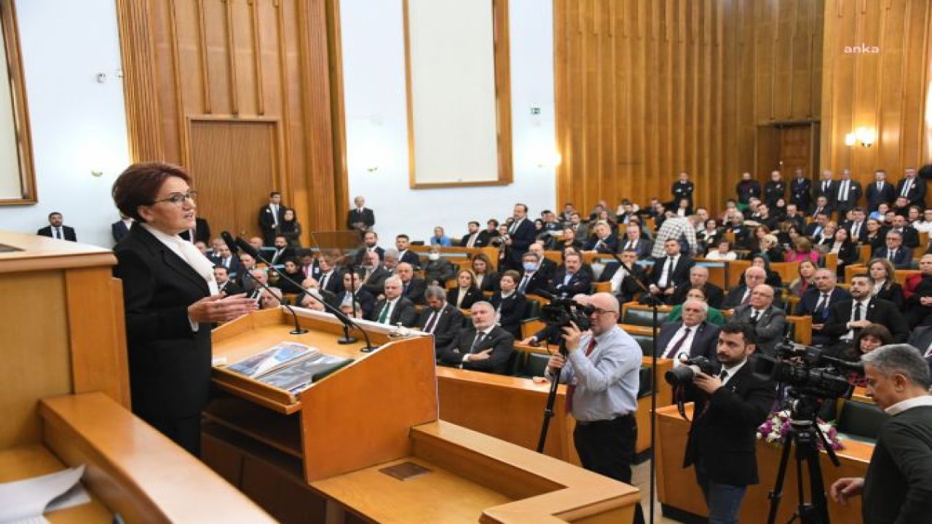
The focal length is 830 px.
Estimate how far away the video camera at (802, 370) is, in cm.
287.5
